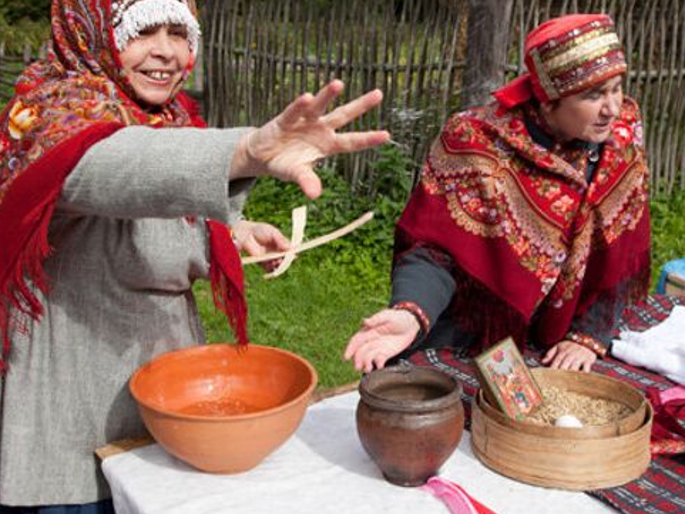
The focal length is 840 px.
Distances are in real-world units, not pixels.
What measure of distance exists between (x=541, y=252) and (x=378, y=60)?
3.65m

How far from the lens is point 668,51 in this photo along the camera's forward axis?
6.25m

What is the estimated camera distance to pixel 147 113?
1.90 meters

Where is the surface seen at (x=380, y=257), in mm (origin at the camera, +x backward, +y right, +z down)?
(-5566, 255, 0)

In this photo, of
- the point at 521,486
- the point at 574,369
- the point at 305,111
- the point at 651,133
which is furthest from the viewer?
the point at 651,133

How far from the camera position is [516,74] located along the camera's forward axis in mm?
5361

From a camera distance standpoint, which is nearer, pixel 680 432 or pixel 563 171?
pixel 680 432

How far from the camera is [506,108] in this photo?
2.46m

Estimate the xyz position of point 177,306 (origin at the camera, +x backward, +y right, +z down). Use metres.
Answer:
(-2.02, -0.39, 0.12)

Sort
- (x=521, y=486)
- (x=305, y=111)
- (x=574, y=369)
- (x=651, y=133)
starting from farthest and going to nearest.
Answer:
1. (x=651, y=133)
2. (x=574, y=369)
3. (x=521, y=486)
4. (x=305, y=111)

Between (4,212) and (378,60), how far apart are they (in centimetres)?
439

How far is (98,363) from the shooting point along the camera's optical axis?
1.89 meters

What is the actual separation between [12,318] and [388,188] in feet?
13.4

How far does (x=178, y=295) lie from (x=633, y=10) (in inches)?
193

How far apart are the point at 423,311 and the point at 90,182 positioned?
1.01 meters

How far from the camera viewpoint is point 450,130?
251cm

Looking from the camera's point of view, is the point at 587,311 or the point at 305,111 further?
the point at 587,311

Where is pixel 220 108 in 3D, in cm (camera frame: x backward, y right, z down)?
(-727, -104, -126)

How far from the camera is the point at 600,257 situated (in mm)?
2398

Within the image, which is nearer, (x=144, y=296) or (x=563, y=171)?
(x=144, y=296)

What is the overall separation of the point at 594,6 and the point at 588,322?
3807mm

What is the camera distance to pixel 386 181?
5764 millimetres

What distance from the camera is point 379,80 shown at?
5800mm
